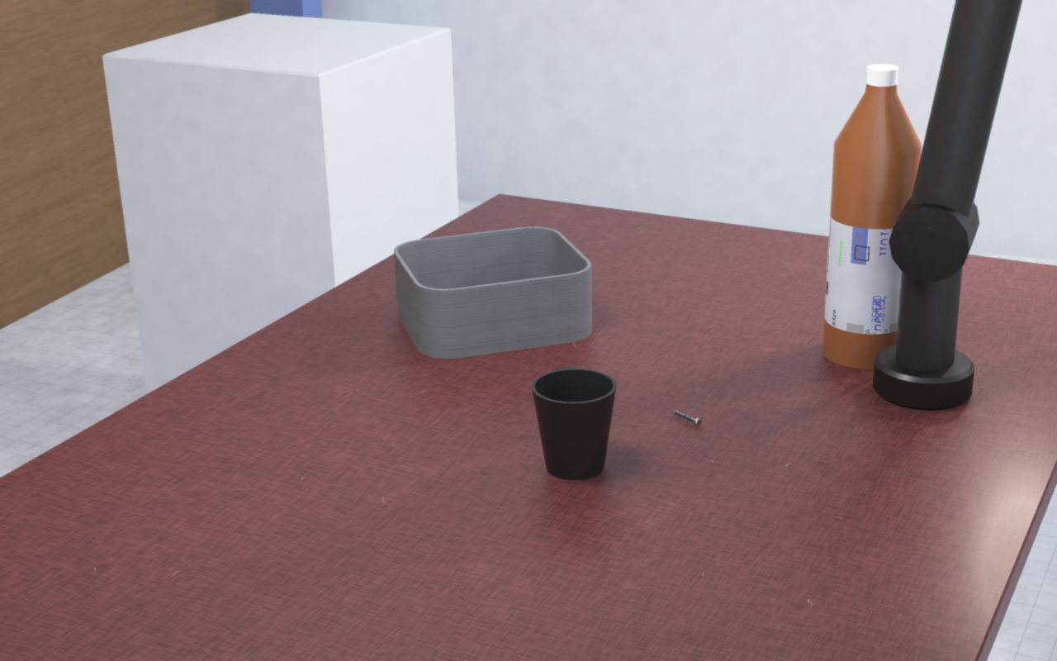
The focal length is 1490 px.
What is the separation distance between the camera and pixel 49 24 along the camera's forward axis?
155.90 inches

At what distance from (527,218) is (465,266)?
0.32 m

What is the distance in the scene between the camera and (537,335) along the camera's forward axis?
64.87 inches

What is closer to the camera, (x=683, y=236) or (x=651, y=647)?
(x=651, y=647)

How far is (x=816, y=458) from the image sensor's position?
4.559 feet

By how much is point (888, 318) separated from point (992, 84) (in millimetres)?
288

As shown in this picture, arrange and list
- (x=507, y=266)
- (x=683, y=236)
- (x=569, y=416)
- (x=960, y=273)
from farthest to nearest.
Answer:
(x=683, y=236) > (x=507, y=266) > (x=960, y=273) > (x=569, y=416)

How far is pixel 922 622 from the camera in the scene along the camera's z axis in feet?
3.72

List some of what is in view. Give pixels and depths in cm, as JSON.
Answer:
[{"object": "bottle", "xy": [867, 222], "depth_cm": 151.6}]

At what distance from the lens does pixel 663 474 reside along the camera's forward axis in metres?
1.37

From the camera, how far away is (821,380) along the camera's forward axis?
5.090 feet

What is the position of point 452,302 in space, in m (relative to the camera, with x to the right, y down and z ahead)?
(-0.082, -0.030, 1.605)

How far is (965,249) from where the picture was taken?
4.623 feet

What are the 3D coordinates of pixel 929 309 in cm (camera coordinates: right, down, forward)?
(39.1, -2.1, 145.7)

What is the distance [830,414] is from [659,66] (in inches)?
122.80

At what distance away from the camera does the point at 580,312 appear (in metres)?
1.66

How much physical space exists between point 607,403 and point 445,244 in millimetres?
492
